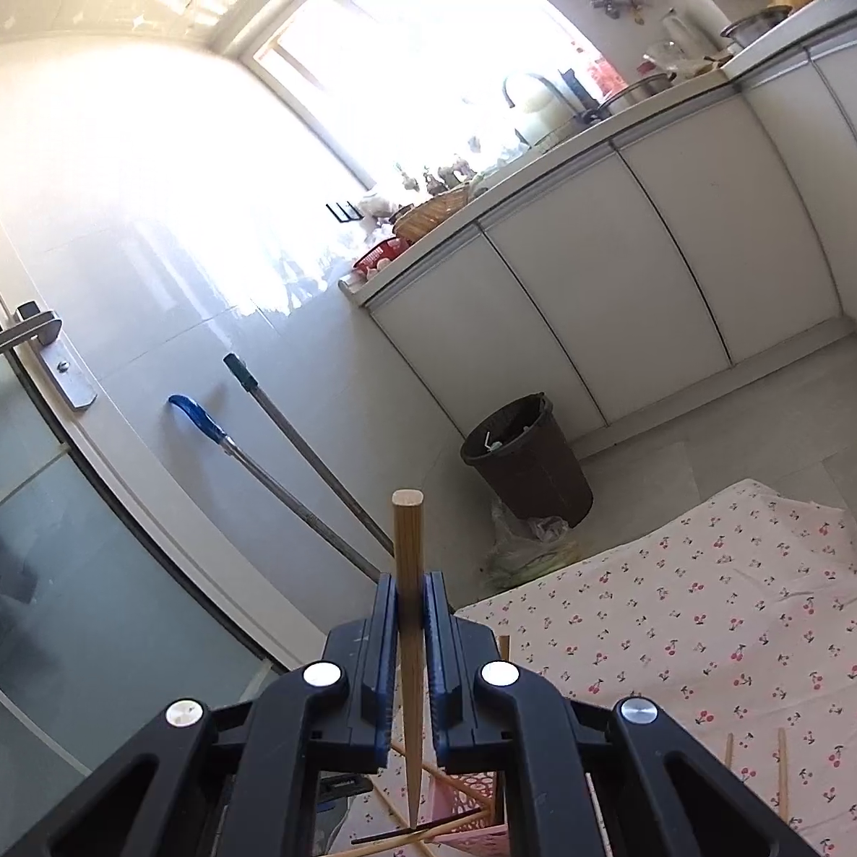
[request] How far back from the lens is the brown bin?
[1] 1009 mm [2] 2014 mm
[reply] 1
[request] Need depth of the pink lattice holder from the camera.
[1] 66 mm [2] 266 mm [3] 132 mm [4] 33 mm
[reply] 2
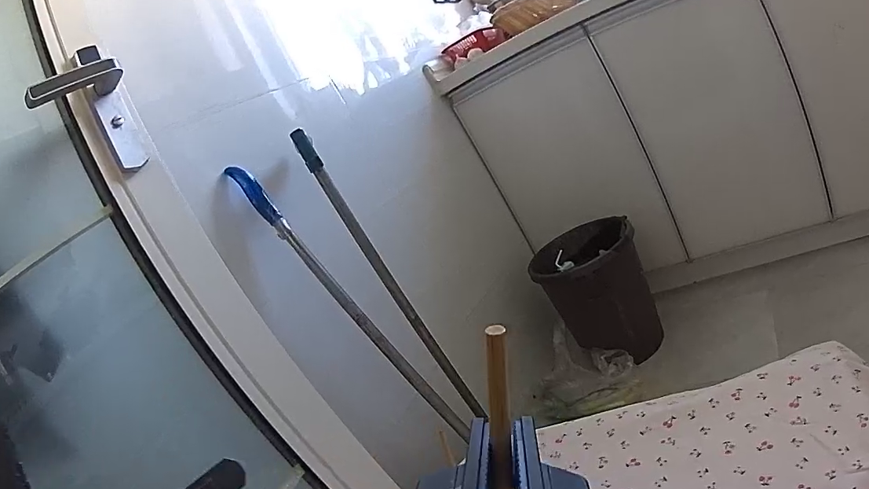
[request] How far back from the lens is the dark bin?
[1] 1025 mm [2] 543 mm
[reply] 1
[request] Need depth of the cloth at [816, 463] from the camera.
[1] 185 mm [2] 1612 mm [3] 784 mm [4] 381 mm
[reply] 4
